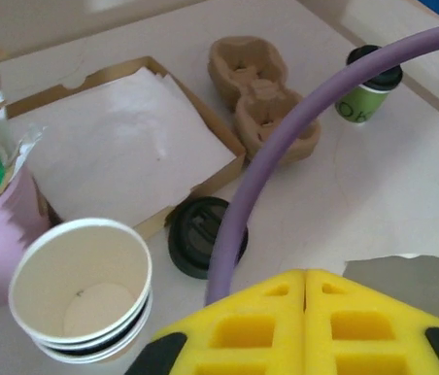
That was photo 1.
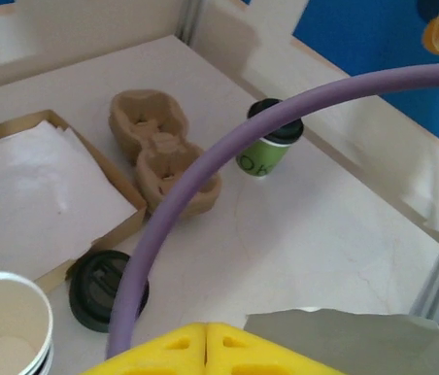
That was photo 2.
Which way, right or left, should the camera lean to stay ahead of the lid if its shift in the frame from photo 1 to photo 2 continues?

left

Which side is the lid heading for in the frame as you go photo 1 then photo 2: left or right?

left

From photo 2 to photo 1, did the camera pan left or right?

left

